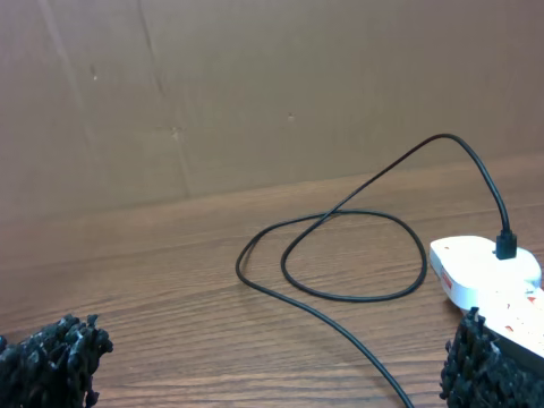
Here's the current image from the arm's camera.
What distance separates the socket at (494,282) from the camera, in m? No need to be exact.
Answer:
0.28 m
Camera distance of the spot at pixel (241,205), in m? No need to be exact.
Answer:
0.59 m
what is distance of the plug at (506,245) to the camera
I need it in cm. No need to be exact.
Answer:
28 cm
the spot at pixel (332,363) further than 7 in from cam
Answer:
yes
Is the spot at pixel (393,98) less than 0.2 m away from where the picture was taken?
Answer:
no
